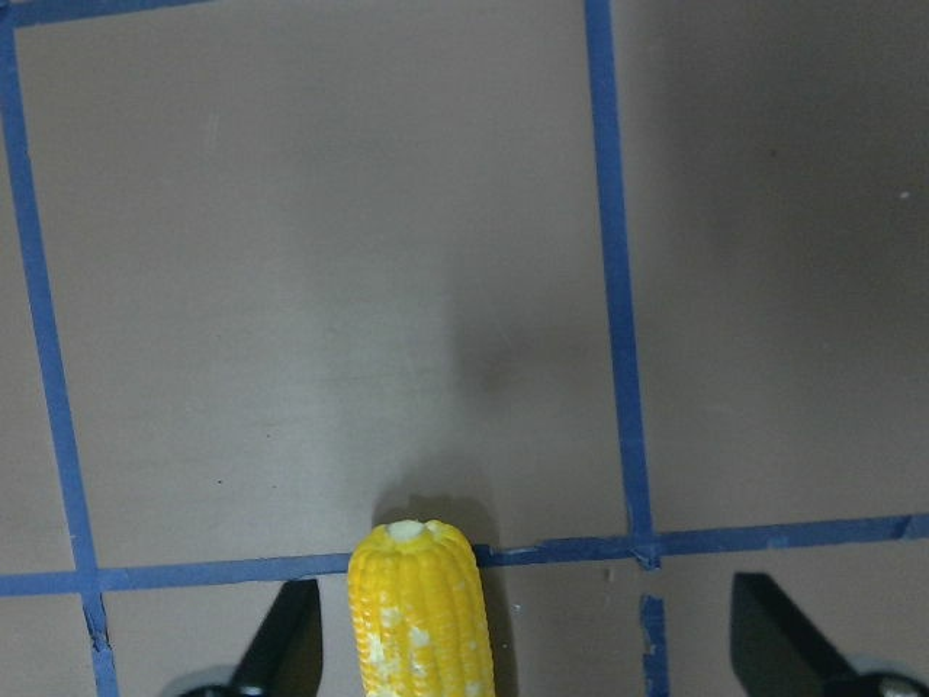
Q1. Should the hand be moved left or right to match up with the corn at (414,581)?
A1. left

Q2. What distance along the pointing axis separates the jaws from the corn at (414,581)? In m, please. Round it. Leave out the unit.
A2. 0.07

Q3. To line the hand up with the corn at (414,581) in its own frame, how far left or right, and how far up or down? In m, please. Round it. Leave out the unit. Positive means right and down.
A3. (-0.03, 0.03)

